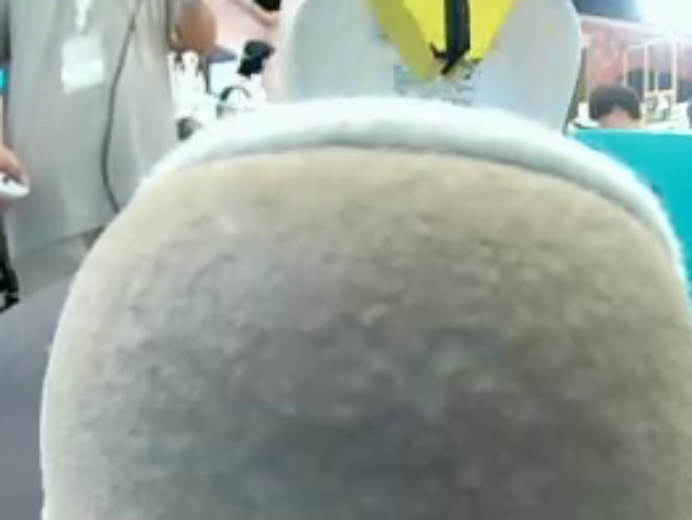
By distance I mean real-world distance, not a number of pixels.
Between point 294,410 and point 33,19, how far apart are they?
109.2 centimetres

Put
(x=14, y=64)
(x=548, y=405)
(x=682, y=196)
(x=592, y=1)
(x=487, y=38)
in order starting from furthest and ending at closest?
(x=592, y=1)
(x=14, y=64)
(x=682, y=196)
(x=487, y=38)
(x=548, y=405)

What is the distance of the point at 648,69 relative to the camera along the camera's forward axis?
5.29 meters

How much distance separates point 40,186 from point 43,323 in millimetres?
541

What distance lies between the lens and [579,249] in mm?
48

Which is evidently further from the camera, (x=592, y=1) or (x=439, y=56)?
(x=592, y=1)

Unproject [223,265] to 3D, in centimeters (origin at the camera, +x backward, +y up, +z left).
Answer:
(-4.9, 0.0, 1.1)

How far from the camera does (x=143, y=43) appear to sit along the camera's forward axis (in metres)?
0.96

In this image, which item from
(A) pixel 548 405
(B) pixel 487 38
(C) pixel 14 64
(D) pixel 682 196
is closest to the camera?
(A) pixel 548 405

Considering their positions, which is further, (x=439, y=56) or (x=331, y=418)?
(x=439, y=56)

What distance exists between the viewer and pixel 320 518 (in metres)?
0.04

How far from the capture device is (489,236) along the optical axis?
0.156ft

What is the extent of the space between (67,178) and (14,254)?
0.18 meters

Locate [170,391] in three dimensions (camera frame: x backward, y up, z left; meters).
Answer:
(-0.047, -0.011, 0.016)

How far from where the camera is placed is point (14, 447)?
0.773 feet

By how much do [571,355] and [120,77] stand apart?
1050 mm

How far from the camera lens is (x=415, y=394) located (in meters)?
0.04

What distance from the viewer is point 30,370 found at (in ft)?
1.12

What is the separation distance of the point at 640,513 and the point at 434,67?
0.08 m

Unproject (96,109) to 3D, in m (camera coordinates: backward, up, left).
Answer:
(-0.911, 0.294, 0.443)

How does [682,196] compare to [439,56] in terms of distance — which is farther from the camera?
[682,196]

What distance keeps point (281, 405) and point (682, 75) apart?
6.53 metres

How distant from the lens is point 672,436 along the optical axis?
0.144ft
